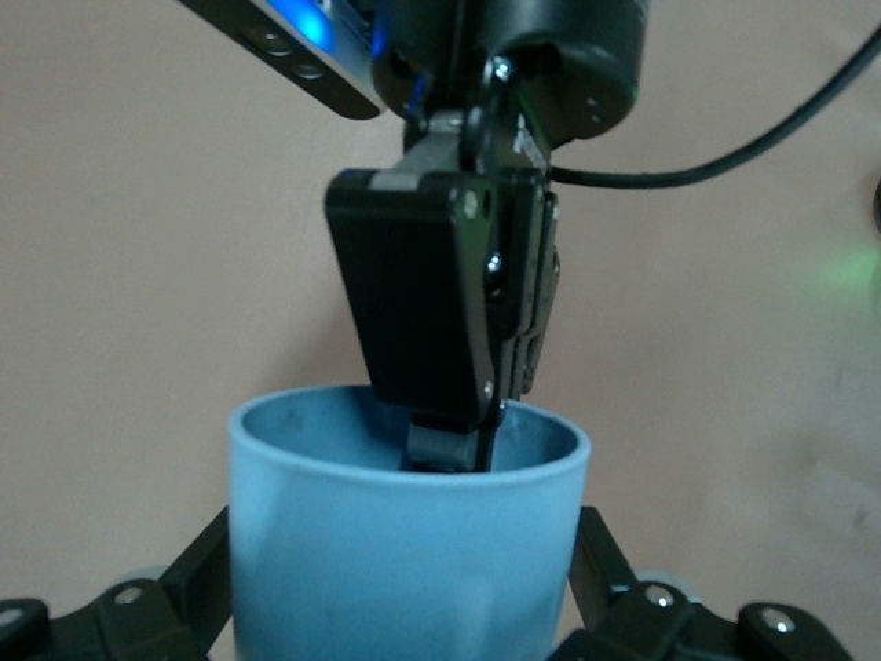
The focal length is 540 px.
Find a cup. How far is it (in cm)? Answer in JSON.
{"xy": [365, 558], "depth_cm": 10.1}
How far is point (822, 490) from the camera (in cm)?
56.7
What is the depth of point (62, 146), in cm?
44.5
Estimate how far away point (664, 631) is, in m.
0.095
